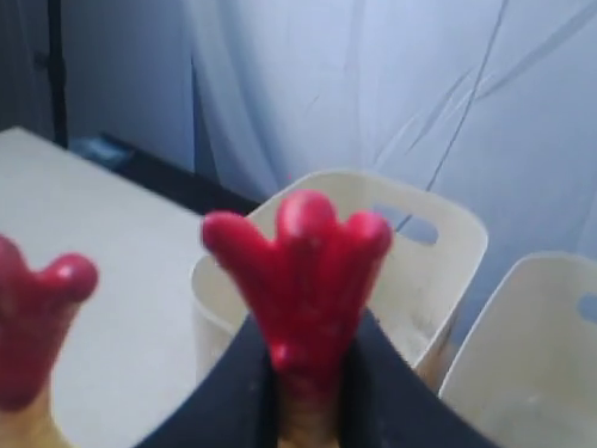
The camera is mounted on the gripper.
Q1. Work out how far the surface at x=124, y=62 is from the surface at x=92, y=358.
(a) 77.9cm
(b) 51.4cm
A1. (a) 77.9cm

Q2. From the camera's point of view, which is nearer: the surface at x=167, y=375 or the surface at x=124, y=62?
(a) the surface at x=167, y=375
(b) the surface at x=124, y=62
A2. (a) the surface at x=167, y=375

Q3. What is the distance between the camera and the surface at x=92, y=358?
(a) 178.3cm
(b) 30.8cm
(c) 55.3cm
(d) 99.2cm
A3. (c) 55.3cm

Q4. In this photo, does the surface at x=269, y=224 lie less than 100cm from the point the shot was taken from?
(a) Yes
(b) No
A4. (a) Yes

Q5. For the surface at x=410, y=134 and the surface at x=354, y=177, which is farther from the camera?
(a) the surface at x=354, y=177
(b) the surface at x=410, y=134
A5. (b) the surface at x=410, y=134

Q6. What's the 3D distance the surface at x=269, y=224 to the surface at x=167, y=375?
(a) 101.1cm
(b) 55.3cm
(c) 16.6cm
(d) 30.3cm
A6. (c) 16.6cm

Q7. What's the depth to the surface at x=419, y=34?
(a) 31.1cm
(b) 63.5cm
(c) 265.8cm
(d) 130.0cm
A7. (b) 63.5cm

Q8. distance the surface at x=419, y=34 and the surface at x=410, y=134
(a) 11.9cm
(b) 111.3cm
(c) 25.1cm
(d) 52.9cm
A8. (a) 11.9cm

